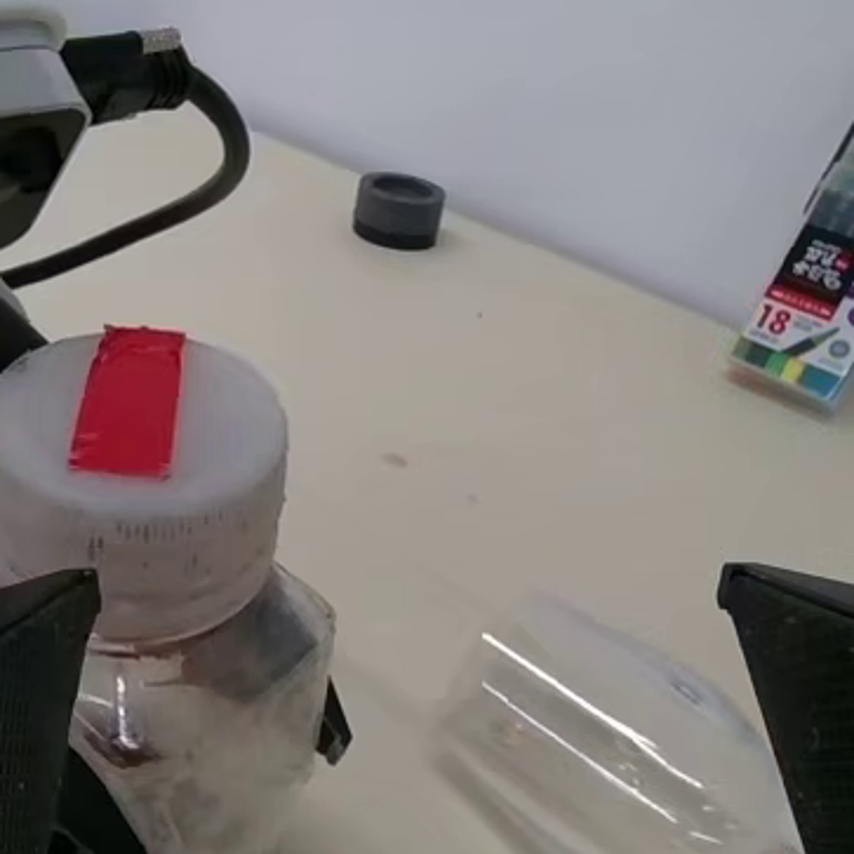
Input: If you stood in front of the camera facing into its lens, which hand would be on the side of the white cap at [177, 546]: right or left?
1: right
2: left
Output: 1
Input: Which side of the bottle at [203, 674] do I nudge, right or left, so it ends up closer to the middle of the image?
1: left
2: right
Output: 1
